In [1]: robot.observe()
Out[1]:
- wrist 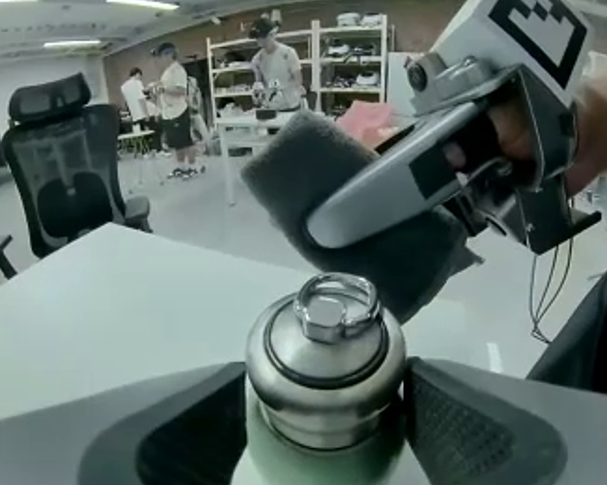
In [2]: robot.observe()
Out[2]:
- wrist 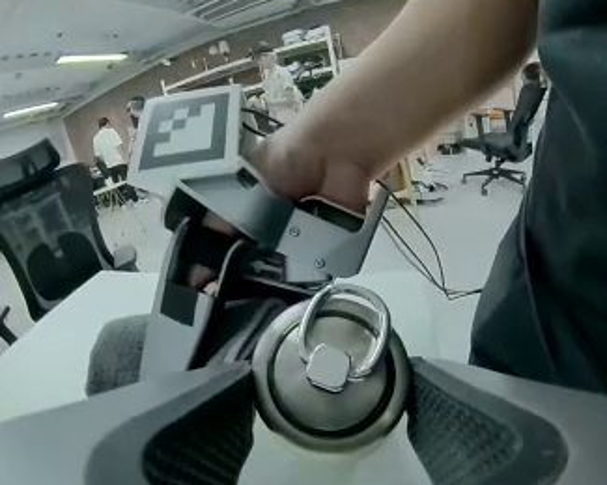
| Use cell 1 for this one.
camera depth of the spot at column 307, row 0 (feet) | 12 |
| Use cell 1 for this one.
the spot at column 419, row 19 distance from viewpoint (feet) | 10 |
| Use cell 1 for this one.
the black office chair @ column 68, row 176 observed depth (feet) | 3 |
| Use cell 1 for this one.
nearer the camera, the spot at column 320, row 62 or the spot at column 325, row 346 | spot at column 325, row 346 |
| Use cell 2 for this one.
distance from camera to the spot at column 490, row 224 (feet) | 6 |
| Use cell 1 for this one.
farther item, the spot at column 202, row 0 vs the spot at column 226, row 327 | spot at column 202, row 0 |
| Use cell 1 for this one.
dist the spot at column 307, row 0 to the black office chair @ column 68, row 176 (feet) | 15 |
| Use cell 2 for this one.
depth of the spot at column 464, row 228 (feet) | 6 |
